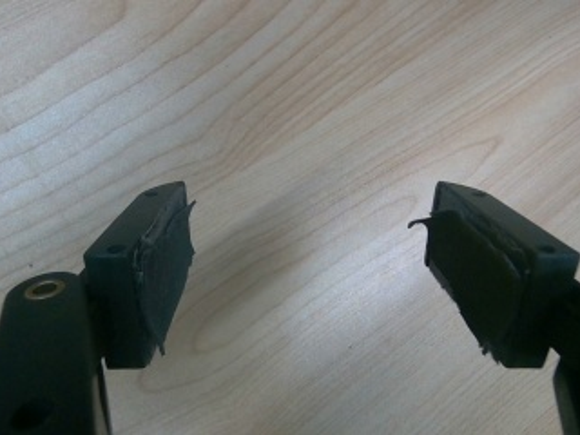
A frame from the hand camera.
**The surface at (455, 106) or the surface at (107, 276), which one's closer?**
The surface at (107, 276)

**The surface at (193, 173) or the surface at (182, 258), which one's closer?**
The surface at (182, 258)

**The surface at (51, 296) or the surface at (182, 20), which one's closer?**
The surface at (51, 296)

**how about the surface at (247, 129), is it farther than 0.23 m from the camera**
Nope

